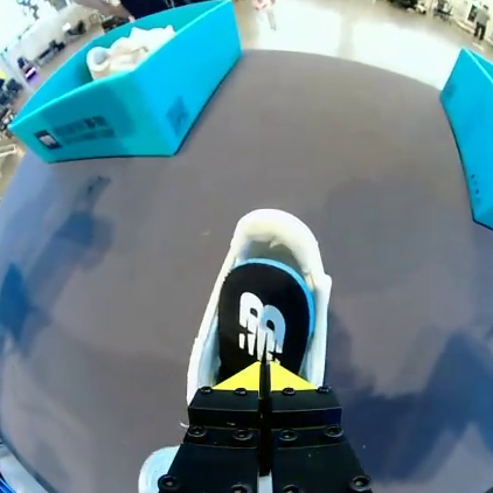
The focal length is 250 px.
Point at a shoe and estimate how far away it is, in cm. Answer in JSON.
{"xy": [266, 310], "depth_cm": 12.8}
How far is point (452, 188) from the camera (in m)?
0.249
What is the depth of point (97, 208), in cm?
27.5
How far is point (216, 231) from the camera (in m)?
0.252
